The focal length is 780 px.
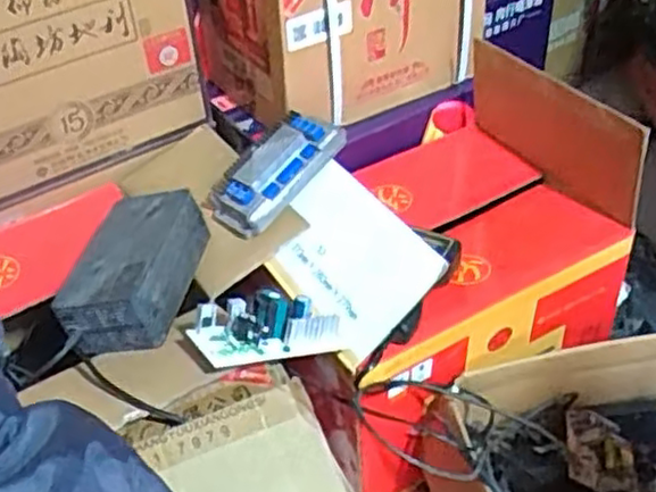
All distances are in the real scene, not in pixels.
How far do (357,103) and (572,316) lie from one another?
0.37 metres

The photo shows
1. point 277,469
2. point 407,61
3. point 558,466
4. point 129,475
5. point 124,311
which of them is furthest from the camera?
point 407,61

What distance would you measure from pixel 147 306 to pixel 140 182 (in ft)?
1.03

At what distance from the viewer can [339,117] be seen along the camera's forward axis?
99.3cm

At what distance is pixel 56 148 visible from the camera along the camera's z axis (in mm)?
963

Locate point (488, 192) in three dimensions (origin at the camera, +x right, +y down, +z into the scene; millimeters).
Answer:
(201, -69, 1001)

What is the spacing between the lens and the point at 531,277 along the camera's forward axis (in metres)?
0.88

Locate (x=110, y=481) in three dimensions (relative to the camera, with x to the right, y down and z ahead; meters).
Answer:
(-0.082, 0.088, 0.291)

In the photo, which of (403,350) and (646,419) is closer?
(403,350)

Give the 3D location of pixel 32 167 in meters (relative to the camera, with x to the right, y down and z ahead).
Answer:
(-0.375, -0.099, 0.958)

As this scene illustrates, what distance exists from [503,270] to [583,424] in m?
0.19

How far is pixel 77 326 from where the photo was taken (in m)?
0.77

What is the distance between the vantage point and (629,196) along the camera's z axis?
3.086ft

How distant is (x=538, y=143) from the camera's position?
978 millimetres

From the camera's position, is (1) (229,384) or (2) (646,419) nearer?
(1) (229,384)

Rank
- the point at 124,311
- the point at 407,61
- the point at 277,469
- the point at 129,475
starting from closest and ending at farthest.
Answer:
the point at 129,475, the point at 277,469, the point at 124,311, the point at 407,61

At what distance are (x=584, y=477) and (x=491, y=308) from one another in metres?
0.22

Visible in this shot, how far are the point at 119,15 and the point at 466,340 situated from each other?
0.55 m

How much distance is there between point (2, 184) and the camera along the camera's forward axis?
0.95 m

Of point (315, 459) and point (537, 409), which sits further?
point (537, 409)

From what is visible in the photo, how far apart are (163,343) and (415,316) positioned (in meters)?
0.26

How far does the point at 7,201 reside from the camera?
97.0cm

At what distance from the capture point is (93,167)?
3.294 ft
